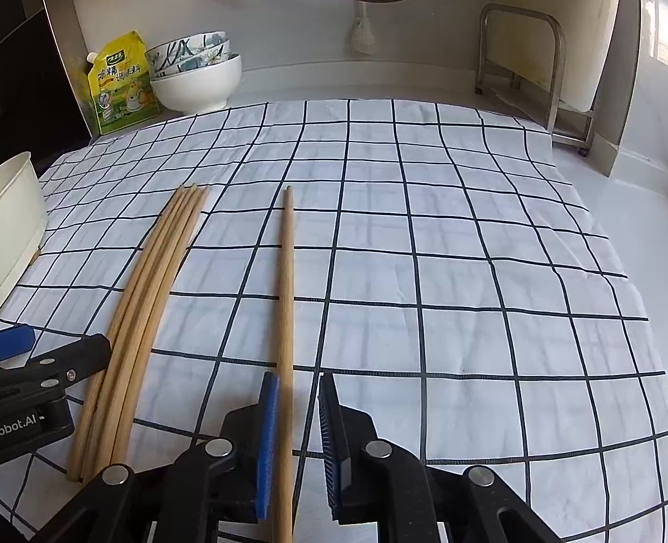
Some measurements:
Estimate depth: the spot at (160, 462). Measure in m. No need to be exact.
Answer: 0.11
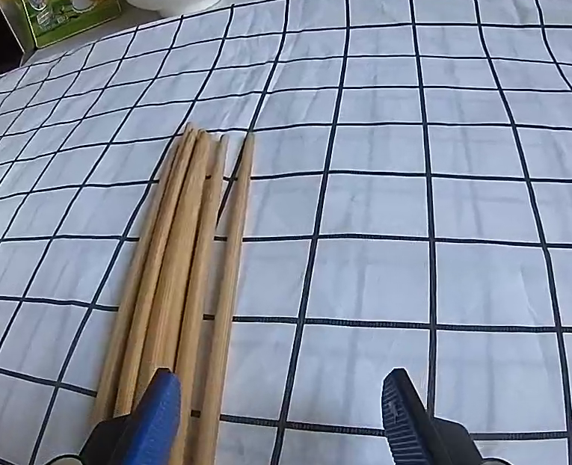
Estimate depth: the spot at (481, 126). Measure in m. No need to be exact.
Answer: 0.21
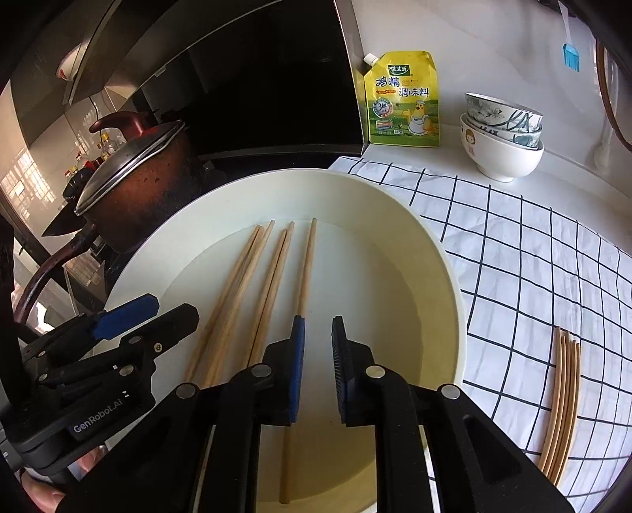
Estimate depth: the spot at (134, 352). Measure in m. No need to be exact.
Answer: 0.08
